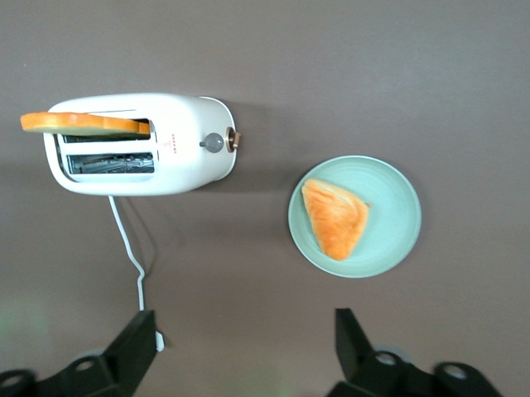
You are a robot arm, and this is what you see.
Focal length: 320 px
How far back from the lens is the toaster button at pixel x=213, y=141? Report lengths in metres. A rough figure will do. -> 0.39 m
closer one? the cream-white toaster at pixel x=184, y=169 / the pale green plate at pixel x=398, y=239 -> The cream-white toaster
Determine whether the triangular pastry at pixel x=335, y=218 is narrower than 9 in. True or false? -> True
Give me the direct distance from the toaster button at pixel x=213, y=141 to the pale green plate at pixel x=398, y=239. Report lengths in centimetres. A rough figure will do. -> 32 cm
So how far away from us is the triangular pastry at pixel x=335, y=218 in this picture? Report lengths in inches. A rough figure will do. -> 19 in
